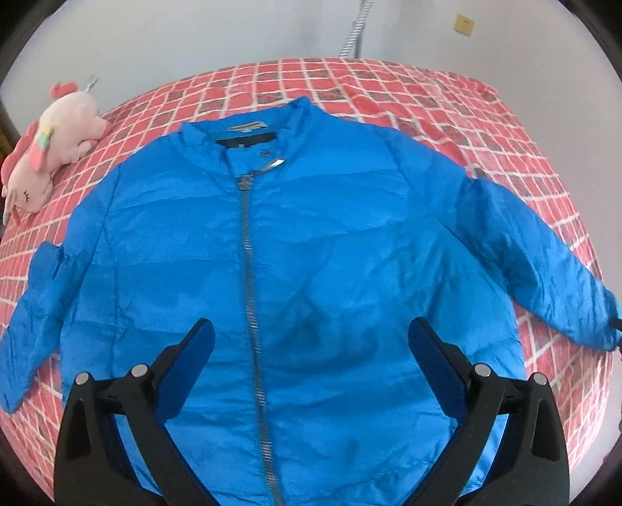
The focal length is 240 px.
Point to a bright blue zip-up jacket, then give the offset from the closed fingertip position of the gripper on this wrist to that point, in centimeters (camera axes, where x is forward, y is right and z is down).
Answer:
(311, 241), offset (5.8, 0.0, -4.6)

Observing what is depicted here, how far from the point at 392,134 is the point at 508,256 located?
185 millimetres

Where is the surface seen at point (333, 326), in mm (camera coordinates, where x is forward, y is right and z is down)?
(158, 15, 48)

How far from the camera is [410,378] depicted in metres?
0.137

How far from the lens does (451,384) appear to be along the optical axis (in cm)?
6.5

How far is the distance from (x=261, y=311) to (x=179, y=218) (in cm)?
11.7

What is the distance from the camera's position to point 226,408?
128mm

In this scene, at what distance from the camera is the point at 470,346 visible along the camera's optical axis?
146mm

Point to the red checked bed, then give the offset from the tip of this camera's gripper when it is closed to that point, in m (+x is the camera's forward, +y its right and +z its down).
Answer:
[446, 101], offset (0.208, 0.265, -0.336)

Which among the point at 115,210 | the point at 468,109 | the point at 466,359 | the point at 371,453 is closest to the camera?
the point at 466,359

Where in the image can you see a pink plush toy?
(51,140)

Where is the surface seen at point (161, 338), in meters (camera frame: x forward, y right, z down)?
(0.148, -0.114, 0.063)

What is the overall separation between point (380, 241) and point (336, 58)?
489 mm

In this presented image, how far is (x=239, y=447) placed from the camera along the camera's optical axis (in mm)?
113

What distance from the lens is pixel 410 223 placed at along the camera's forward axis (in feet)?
0.645

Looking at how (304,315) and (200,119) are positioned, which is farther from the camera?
(200,119)

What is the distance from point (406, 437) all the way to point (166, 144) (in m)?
0.360

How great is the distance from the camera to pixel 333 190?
0.210m

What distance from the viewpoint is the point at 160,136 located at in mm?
274

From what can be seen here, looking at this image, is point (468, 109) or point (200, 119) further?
point (468, 109)
